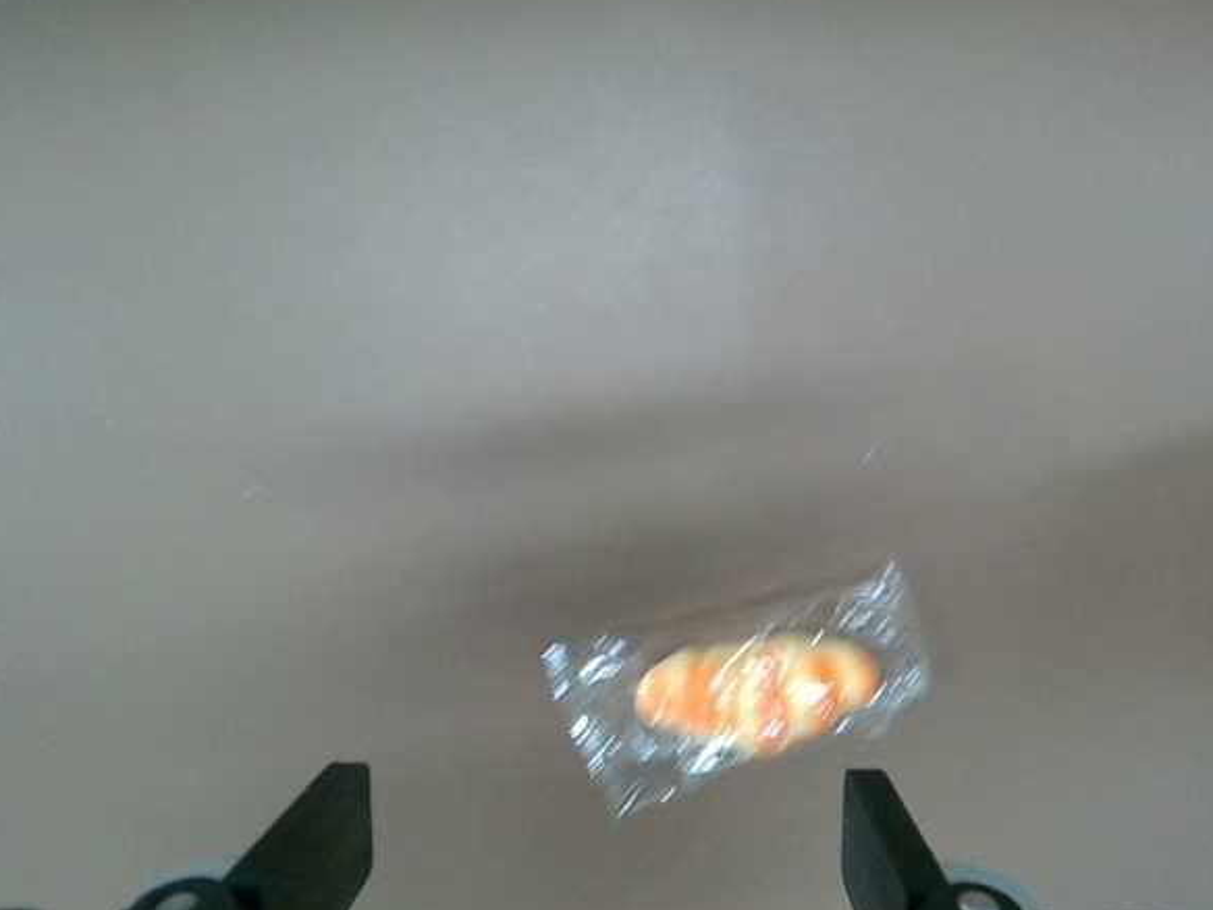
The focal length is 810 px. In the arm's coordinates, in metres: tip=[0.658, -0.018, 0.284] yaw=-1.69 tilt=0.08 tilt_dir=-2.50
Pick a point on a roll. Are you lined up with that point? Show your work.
Roll: at (748, 688)
Going straight down, the gripper lands at: (604, 458)
Error right in the picture ≈ 0.077 m
Error up in the picture ≈ -0.126 m
Picture right, in the arm's axes = (cos(yaw), sin(yaw)) = (cos(-1.69), sin(-1.69)) = (-0.119, -0.993)
Picture up, in the arm's axes = (-sin(yaw), cos(yaw)) = (0.993, -0.119)
Move = error right · picture right + error up · picture up = 0.077 · (-0.119, -0.993) + (-0.126) · (0.993, -0.119) = (-0.134, -0.061) m
Target = tip + move = (0.658, -0.018) + (-0.134, -0.061) = (0.524, -0.079) m
Length of the move = √((-0.134)² + (-0.061)²) = 0.147 m
Lined up (within 0.02 m)? 0.147 ≥ 0.02, so no
